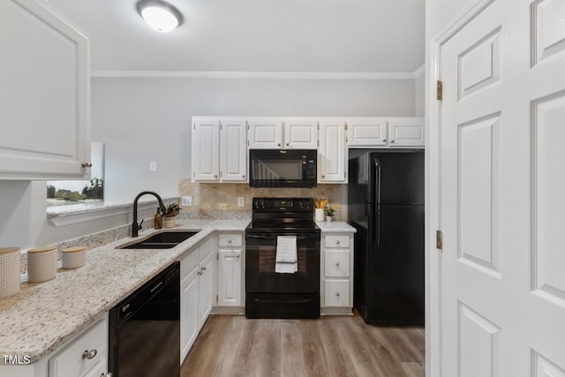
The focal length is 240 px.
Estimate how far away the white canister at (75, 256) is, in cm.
124.4
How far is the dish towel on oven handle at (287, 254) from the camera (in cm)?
236.5
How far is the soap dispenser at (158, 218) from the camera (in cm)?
231.2
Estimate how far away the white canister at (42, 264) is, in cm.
107.6
